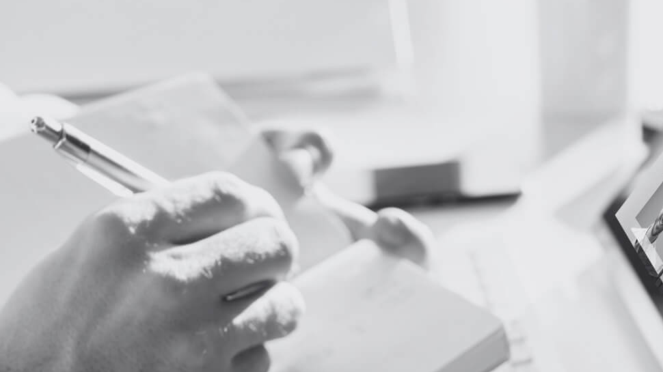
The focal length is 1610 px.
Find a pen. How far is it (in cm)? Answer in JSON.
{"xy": [116, 173], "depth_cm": 61.7}
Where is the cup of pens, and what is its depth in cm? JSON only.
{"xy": [584, 11], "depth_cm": 83.0}
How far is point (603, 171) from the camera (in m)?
0.80
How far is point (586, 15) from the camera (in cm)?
83.1
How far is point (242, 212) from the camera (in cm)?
58.1
